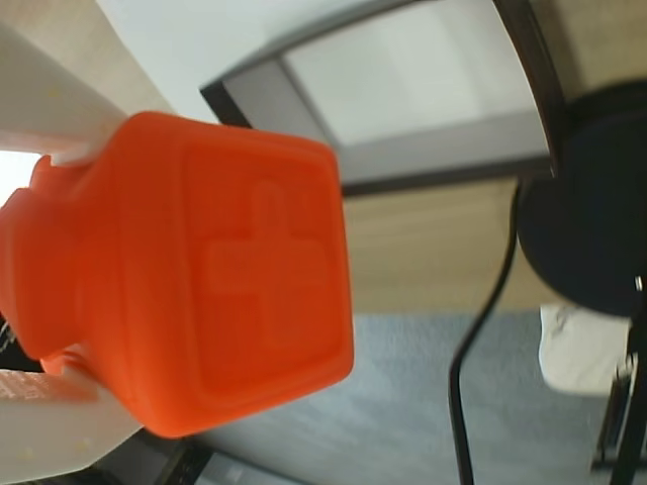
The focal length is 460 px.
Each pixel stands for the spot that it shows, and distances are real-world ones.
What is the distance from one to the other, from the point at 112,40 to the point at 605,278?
384 mm

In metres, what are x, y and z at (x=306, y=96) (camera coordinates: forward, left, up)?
(0.273, 0.005, 0.081)

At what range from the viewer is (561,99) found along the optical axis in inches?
7.27

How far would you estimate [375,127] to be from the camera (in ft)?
0.875

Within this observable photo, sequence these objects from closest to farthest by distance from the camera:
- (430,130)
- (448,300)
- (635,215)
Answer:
(635,215), (430,130), (448,300)

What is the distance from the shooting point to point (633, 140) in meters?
0.160

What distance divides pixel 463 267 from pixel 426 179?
129 millimetres

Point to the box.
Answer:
[403,152]

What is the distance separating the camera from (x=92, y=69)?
35.0 centimetres

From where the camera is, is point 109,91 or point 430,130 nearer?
point 430,130

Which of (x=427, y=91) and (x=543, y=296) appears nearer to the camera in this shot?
(x=427, y=91)

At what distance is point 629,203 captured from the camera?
18.3cm

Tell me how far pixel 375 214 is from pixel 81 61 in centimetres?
29.0

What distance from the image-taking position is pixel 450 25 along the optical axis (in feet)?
0.648

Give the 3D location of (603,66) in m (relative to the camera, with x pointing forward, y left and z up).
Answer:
(0.168, -0.135, 0.076)

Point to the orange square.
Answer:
[202,272]

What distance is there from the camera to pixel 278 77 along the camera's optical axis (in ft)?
0.858

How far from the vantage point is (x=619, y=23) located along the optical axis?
148 millimetres

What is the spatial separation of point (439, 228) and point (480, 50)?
0.136 meters
